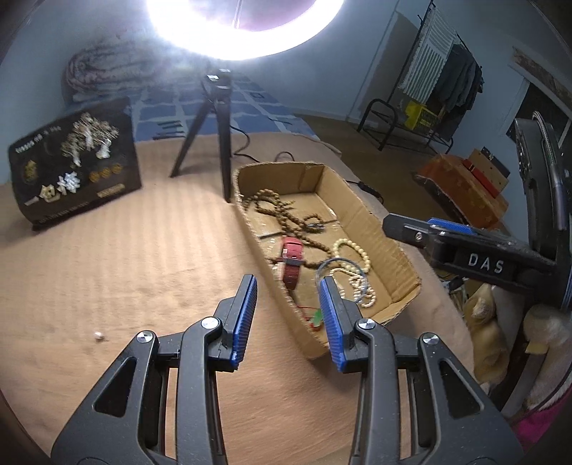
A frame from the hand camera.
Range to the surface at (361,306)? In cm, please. Around 25.9 cm.
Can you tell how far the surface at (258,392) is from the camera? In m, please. Looks like 0.171 m.
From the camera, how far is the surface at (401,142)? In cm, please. Somewhere near 204.2 cm.
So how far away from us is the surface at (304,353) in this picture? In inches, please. It's roughly 8.3 in from the lens.
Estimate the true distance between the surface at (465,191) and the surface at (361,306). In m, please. ~1.463 m
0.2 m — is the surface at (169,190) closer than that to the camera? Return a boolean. False
